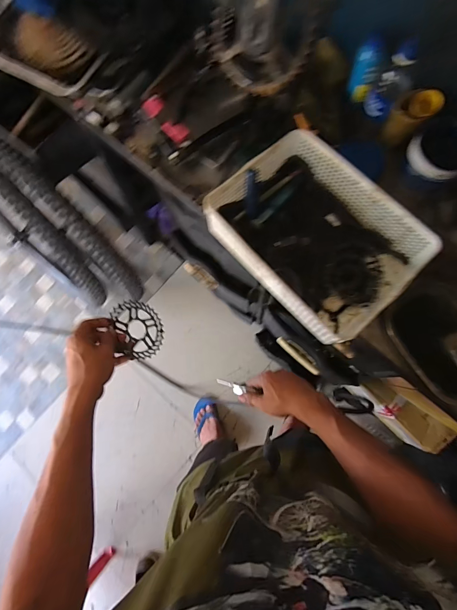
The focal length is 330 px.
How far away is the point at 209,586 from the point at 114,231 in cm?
147.7

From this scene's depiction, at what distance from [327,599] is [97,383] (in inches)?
14.53

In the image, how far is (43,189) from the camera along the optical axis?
862mm

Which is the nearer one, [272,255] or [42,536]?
[42,536]

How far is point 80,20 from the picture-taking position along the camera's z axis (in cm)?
62.5

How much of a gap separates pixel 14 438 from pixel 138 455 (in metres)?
0.54

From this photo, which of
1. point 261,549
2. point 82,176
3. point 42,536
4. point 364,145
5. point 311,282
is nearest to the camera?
point 261,549

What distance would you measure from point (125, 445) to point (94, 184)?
1.08 metres

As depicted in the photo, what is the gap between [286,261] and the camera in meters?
0.59

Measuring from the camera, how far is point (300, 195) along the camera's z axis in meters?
0.64

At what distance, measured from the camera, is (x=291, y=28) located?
1.349 feet

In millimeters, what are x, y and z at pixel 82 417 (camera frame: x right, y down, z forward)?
(-198, 153, 443)

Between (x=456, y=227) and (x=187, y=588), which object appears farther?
(x=456, y=227)

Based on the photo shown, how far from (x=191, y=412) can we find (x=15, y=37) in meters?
1.25

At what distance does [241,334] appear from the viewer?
1.45m

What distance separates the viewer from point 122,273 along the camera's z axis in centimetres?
103.7

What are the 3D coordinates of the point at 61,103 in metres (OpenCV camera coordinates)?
(-0.364, -0.438, 0.713)

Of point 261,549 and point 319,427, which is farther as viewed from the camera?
point 319,427

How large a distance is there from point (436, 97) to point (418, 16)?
0.12 metres

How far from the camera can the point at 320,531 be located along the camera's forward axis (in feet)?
0.98

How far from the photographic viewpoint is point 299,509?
0.34m

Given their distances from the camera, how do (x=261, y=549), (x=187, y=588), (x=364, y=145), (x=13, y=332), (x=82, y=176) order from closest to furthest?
(x=187, y=588) → (x=261, y=549) → (x=364, y=145) → (x=82, y=176) → (x=13, y=332)

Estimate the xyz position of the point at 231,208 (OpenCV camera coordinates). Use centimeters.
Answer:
(0.5, -18.2, 62.1)
